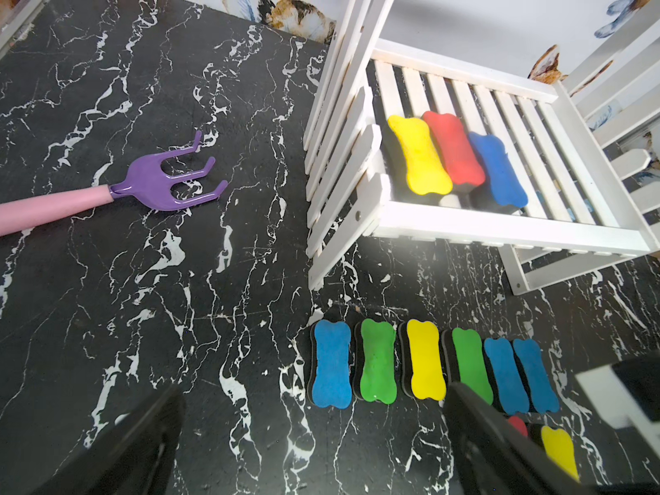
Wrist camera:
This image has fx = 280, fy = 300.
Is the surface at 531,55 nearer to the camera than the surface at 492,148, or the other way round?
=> surface at 492,148
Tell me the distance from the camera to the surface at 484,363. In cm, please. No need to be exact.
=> 31
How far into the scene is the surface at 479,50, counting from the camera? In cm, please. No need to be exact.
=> 53
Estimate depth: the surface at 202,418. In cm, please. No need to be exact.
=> 23
